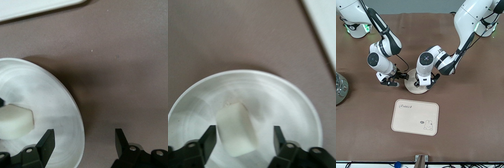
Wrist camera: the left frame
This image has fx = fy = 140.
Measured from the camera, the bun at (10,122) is 191 millimeters away.
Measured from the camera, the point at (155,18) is 129 millimeters away.
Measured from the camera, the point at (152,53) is 138 millimeters away.
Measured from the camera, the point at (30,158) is 101 millimeters away.
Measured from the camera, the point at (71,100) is 172 millimeters away.
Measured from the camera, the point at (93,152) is 198 millimeters away.
